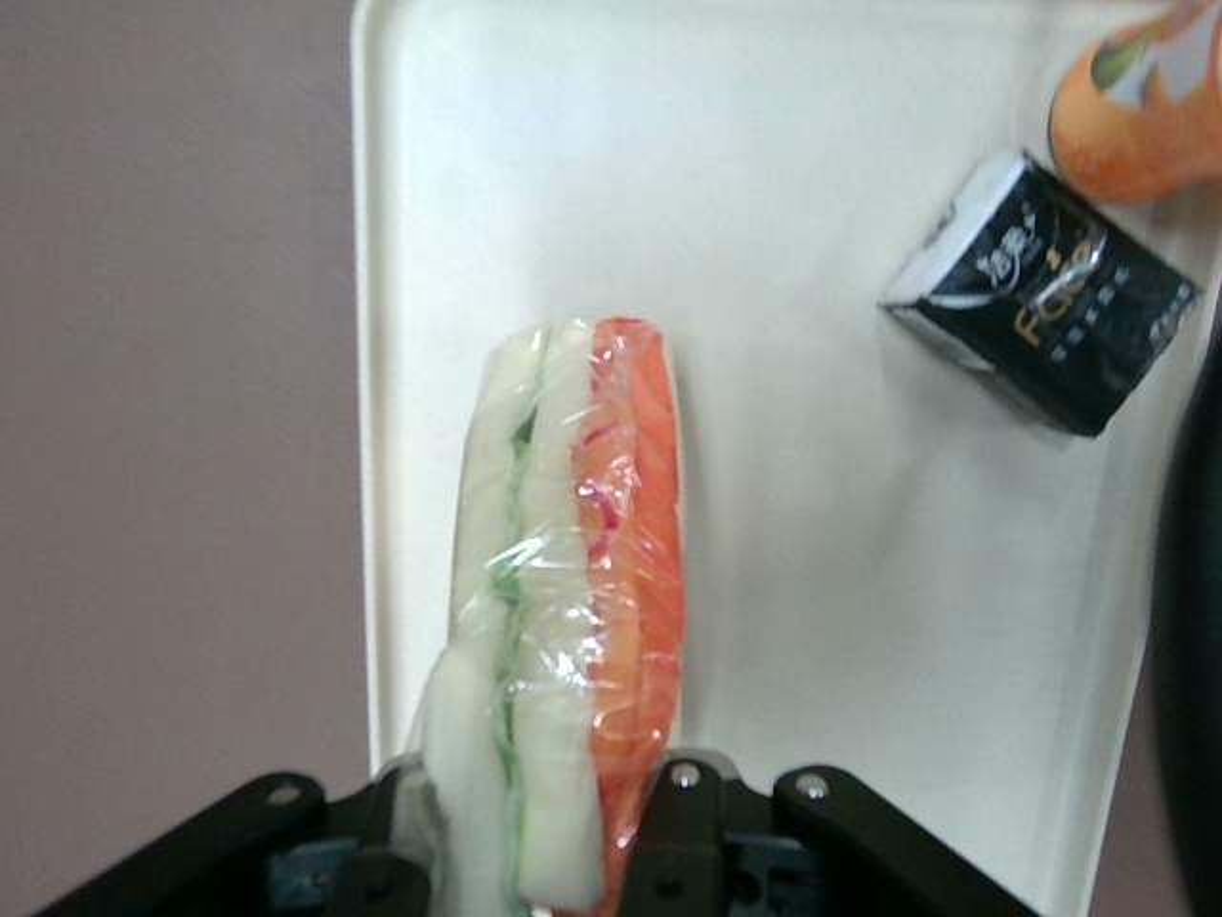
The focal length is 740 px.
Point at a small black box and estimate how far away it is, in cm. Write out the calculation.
Pixel: (1039, 289)
Endpoints: (939, 220), (1144, 373)
Size in pixels = √((1144 − 939)² + (373 − 220)²) = 256 px
True size ≈ 7.3 cm
Distance from the camera = focal length × true size / size in pixels = 740 × 7.3 / 256 = 21.1 cm
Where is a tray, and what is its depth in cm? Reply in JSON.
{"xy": [841, 554], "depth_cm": 24.9}
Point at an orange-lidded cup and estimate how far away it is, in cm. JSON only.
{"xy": [1146, 102], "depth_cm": 19.2}
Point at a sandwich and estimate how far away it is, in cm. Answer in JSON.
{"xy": [568, 612], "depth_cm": 11.6}
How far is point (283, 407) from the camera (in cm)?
24.0
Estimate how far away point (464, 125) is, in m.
0.22
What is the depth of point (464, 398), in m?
0.24
